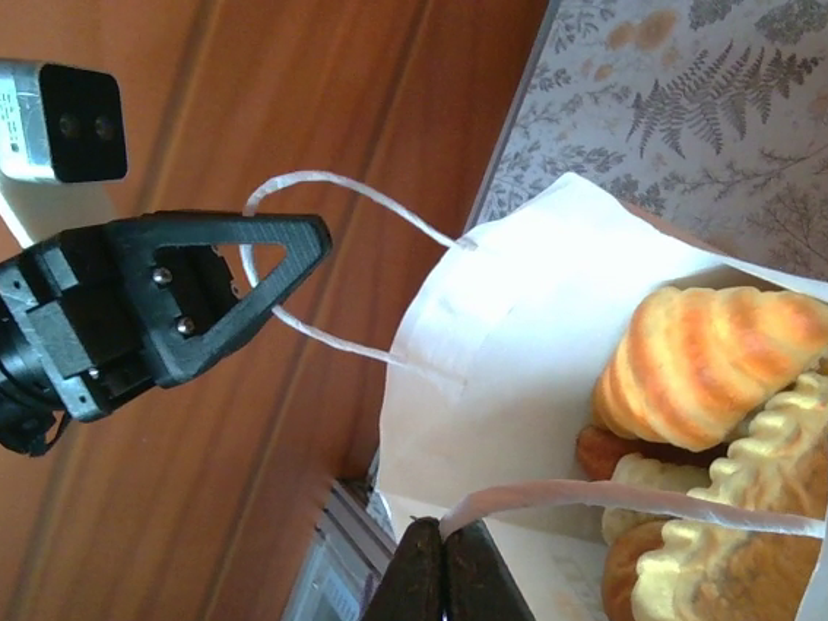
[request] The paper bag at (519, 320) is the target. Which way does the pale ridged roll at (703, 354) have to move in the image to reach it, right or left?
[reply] Left
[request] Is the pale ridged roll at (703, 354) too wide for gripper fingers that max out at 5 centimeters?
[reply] Yes
